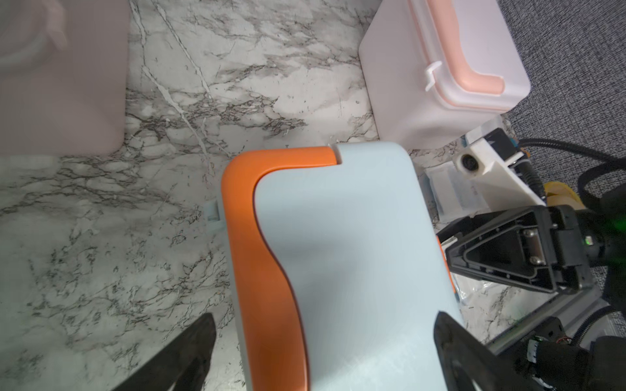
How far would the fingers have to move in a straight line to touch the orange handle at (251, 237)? about 6.0 centimetres
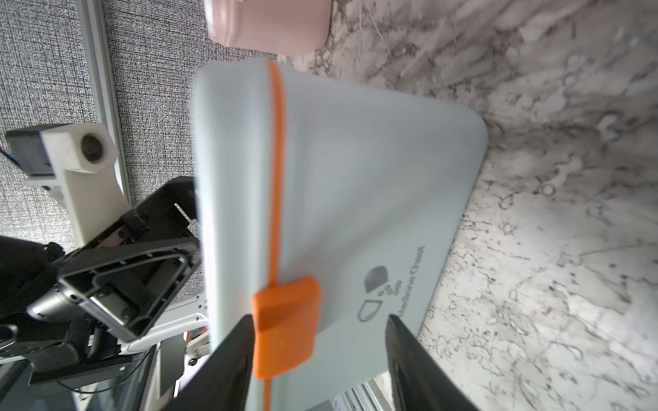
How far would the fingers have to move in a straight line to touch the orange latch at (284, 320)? about 1.6 centimetres
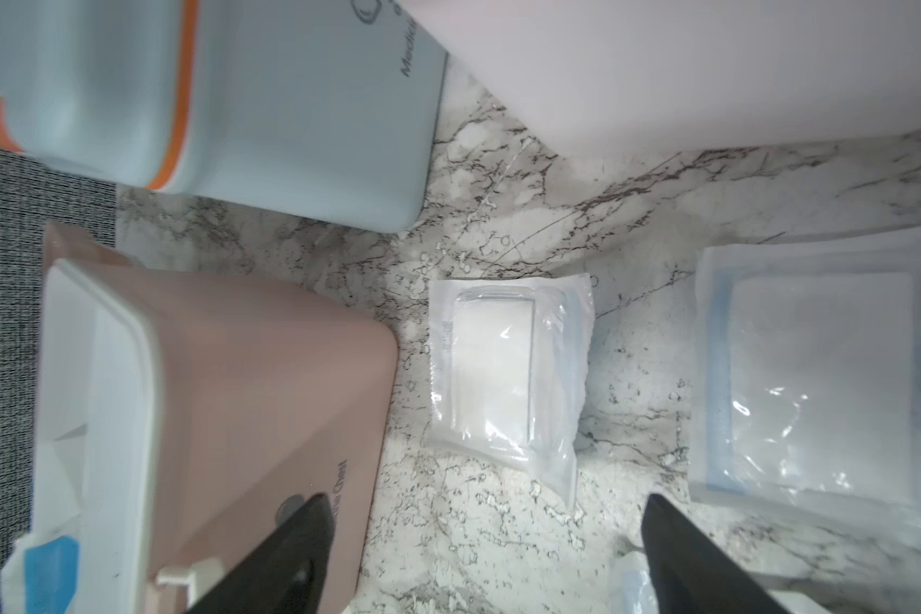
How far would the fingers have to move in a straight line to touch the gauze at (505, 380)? about 10.5 centimetres
